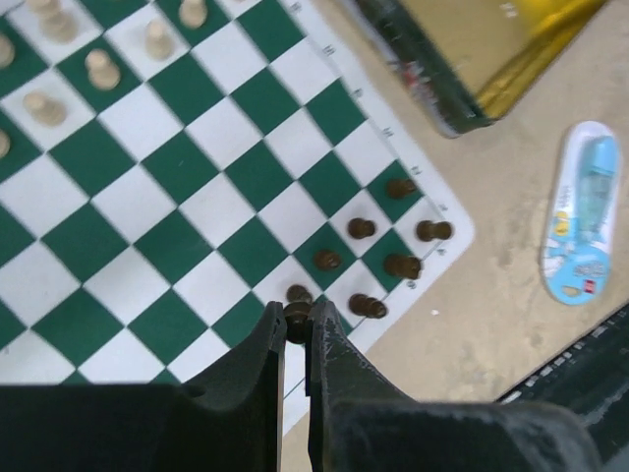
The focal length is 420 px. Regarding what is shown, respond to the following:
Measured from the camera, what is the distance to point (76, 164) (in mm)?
263

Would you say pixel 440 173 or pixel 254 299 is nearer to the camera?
pixel 254 299

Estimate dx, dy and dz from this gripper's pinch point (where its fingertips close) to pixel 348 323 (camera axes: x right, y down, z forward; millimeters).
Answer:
(28, 38, 165)

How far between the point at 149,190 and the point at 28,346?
11.7 centimetres

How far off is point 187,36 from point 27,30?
91mm

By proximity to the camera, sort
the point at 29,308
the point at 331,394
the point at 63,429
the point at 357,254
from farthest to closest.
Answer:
1. the point at 357,254
2. the point at 29,308
3. the point at 331,394
4. the point at 63,429

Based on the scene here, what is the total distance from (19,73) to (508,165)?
358 mm

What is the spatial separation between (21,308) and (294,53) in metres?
0.240

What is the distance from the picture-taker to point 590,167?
1.196 ft

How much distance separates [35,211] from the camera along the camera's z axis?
0.257 m

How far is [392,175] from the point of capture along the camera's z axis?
1.061ft

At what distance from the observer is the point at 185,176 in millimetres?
281

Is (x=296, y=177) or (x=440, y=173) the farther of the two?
(x=440, y=173)

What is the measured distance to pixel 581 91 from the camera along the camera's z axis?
1.242 feet

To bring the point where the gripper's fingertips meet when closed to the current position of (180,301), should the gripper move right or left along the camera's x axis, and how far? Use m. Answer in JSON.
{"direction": "left", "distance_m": 0.085}

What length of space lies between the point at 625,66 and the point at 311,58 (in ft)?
1.041

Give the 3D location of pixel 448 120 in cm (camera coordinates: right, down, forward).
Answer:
(10.2, -8.8, 31.8)

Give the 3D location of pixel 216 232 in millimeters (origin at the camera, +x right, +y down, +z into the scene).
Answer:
(-65, -2, 286)

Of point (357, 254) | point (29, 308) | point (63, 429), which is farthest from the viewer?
point (357, 254)

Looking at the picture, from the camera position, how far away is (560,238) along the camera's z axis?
1.210 ft

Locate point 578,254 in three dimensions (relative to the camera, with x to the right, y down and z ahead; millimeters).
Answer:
(241, 17, 375)

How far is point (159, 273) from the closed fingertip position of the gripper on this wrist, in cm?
16.1

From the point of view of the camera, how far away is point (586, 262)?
14.85 inches

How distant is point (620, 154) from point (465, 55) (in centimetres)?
19.2

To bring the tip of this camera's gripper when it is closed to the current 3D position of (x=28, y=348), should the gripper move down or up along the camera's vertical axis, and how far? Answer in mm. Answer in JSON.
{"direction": "down", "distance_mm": 41}

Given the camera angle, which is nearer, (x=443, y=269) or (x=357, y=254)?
(x=357, y=254)

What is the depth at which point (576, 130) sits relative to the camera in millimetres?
372
